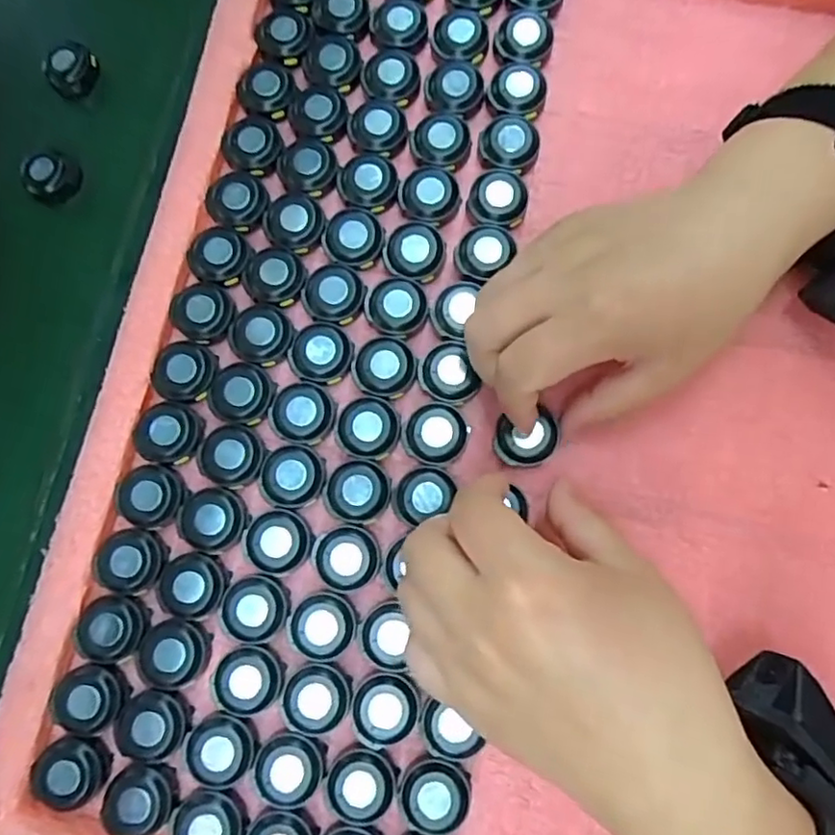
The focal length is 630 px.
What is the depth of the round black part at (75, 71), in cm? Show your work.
Endpoints: (71, 41), (71, 101)
Real span ~ 3.5 cm
Apparent span = 101 - 41 = 60 px
Distance from the camera = focal length * real span / apparent span = 630 * 3.5 / 60 = 36.8 cm
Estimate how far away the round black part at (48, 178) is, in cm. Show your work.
Endpoints: (21, 178), (82, 178)
Real span ~ 3.5 cm
Apparent span = 82 - 21 = 61 px
Distance from the camera = focal length * real span / apparent span = 630 * 3.5 / 61 = 36.1 cm
